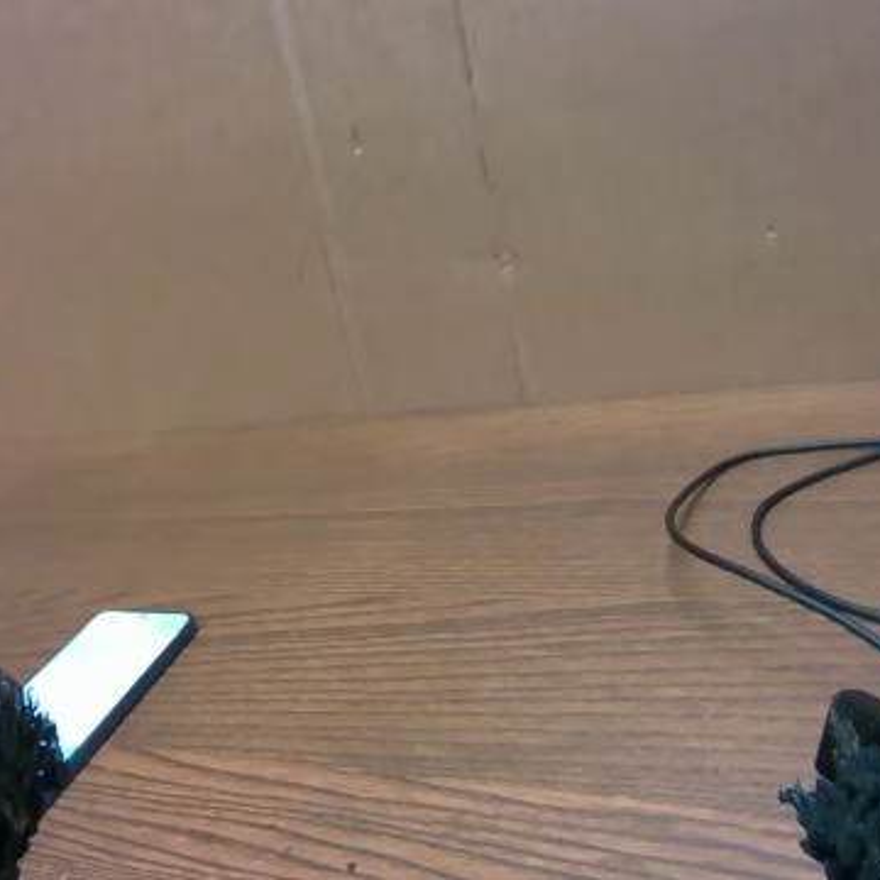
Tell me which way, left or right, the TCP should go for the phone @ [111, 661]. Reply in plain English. In the photo, the phone @ [111, 661] is found to the left of the gripper.
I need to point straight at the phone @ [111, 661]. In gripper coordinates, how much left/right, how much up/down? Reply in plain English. The in-plane displacement from the gripper axis to the phone @ [111, 661] amounts to 18.4 cm left and 22.5 cm down.
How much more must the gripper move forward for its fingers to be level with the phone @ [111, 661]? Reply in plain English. The axial distance from the jaws to the phone @ [111, 661] is 27.5 cm.
